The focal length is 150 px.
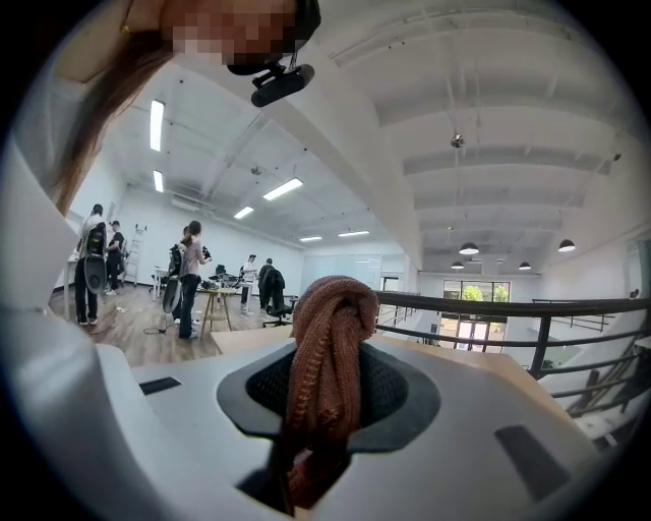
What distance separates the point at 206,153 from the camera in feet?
8.849

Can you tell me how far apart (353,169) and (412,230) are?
3.452 metres

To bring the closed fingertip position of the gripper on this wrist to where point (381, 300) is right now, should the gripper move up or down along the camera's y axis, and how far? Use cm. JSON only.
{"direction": "down", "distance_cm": 20.0}

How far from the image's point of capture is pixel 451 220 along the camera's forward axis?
4.223 metres

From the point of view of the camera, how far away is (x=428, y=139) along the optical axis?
211.9 centimetres

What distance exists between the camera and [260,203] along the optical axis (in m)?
5.459

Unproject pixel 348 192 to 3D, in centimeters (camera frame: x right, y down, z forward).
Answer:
(57.4, -213.8, 442.2)

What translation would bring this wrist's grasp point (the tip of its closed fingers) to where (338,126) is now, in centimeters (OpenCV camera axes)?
(8.7, -131.5, 104.3)

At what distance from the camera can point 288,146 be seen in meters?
2.798

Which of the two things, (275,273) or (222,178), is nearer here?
(275,273)

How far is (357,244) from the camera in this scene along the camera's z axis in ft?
22.528

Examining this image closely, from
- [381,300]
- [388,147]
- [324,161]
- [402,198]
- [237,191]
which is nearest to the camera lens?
[381,300]

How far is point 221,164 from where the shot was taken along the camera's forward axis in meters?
3.119

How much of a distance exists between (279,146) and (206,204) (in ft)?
13.531

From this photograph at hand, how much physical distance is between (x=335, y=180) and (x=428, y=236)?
4.421 meters

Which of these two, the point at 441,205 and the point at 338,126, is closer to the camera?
the point at 338,126

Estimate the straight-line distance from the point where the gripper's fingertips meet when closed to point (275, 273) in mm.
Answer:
2847

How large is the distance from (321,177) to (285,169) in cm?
99.7

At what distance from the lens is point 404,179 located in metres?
3.203

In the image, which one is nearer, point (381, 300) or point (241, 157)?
point (381, 300)

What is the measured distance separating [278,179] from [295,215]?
2377mm

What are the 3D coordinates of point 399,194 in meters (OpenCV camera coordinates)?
(1.399, -1.373, 2.796)

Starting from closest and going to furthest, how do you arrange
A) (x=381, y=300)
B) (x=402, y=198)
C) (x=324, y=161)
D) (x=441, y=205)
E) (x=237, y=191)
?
(x=381, y=300) < (x=324, y=161) < (x=402, y=198) < (x=441, y=205) < (x=237, y=191)

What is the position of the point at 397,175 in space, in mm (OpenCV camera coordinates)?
(1355, -1758, 2704)

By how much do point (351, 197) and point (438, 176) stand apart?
2.583 m

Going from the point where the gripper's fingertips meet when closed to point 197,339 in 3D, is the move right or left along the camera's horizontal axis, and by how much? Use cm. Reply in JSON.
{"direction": "left", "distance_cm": 193.9}

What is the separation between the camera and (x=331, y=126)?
1.076 m
